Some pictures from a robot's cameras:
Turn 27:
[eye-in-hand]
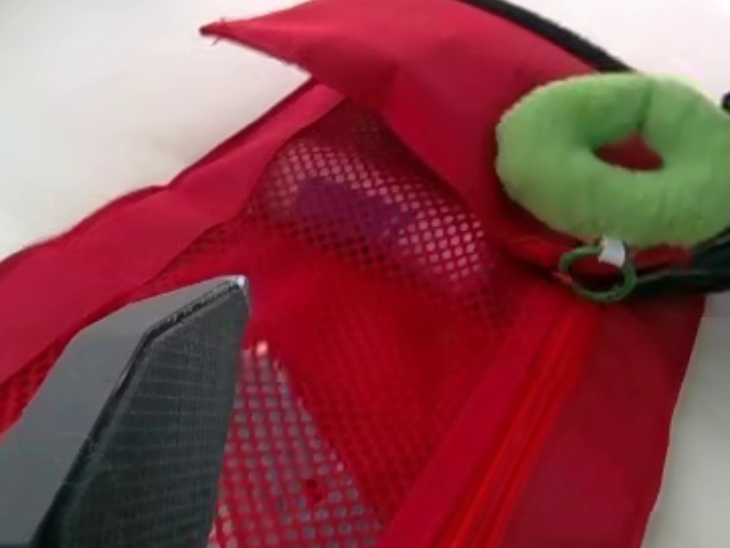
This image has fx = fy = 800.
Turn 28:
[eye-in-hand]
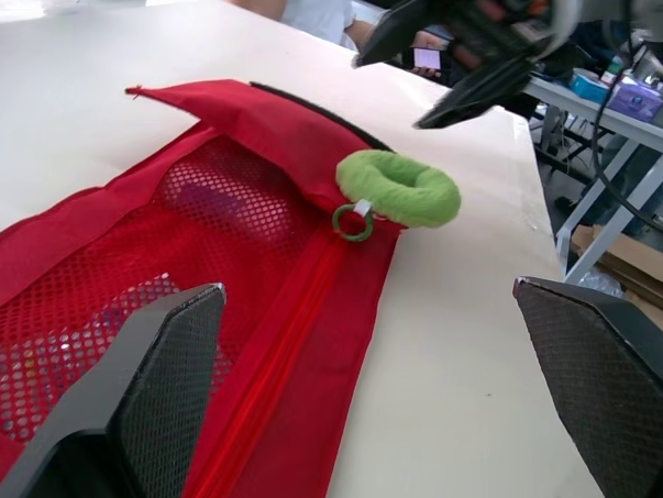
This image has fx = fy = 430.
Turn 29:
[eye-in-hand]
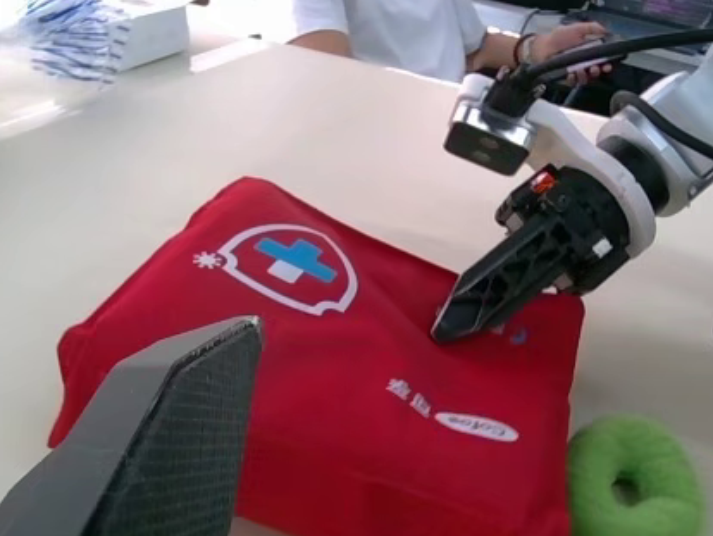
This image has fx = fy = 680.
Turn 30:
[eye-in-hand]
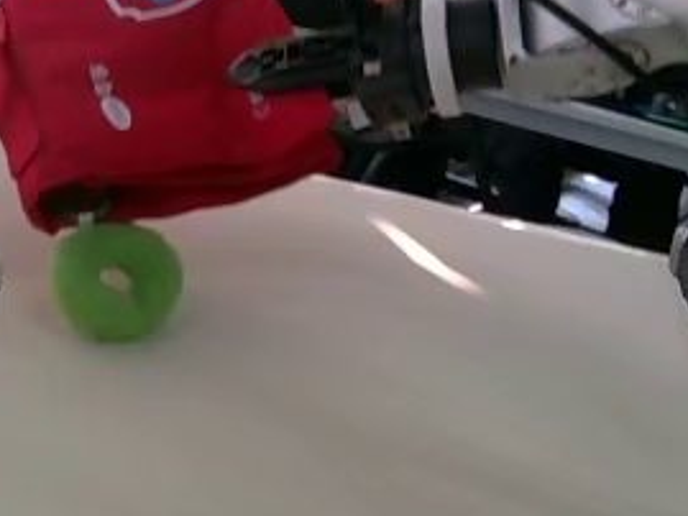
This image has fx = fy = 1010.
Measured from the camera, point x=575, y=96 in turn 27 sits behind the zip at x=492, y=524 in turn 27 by 4.3 cm.
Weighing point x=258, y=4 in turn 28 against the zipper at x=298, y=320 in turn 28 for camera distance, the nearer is the zipper at x=298, y=320 in turn 28.
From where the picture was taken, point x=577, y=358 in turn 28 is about 7.8 cm away.
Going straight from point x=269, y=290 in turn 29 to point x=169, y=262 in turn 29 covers 4.0 cm.
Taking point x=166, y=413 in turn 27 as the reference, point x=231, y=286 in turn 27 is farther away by 2.4 cm.
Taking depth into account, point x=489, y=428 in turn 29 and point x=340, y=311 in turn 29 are 7.3 cm apart.
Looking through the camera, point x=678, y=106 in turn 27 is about 21.9 cm away.
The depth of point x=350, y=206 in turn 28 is 24.7 cm.
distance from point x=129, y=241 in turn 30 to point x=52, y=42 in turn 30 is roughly 10.2 cm
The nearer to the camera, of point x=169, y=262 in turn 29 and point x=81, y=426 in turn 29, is point x=81, y=426 in turn 29.
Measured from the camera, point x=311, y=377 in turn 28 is 19.5 cm away.
